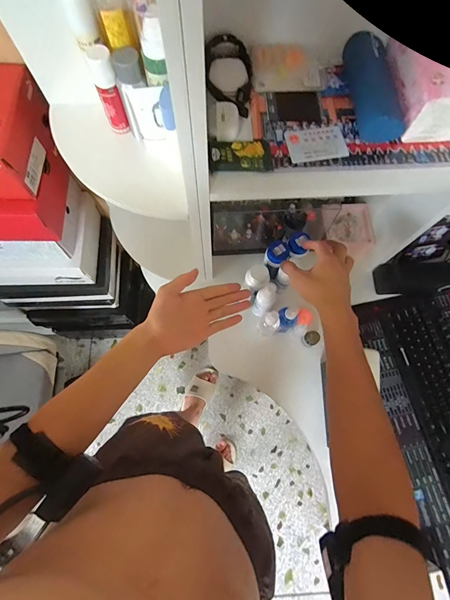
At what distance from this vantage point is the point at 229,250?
2.473ft

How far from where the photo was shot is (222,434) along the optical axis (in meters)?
1.352

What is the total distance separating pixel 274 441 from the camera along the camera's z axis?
1363 mm

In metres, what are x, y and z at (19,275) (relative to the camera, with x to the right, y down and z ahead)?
(-0.569, -0.068, 0.872)

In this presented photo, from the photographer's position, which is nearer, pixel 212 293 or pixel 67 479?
pixel 67 479

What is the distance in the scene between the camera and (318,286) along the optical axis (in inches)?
18.24

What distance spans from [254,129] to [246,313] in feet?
1.229

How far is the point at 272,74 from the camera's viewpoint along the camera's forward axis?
0.482 metres

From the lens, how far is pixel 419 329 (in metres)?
0.692

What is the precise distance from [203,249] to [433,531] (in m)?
0.702

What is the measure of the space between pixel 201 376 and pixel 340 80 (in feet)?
3.771

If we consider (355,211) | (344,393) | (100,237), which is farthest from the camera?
(100,237)

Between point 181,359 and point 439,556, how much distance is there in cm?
105.9

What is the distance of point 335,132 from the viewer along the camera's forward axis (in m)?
0.468

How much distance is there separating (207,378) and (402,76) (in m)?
1.184

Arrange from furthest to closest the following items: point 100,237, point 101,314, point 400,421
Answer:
point 101,314 → point 100,237 → point 400,421

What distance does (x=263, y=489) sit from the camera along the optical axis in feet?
4.292

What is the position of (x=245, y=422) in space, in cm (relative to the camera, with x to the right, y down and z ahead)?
(8.8, 53.1, 136.5)

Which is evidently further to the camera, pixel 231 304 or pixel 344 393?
pixel 231 304

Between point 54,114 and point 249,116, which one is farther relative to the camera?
point 54,114

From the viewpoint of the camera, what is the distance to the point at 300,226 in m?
0.698

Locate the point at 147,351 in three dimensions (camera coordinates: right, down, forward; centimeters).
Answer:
(-11.1, 7.4, 45.1)

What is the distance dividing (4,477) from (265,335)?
511 mm
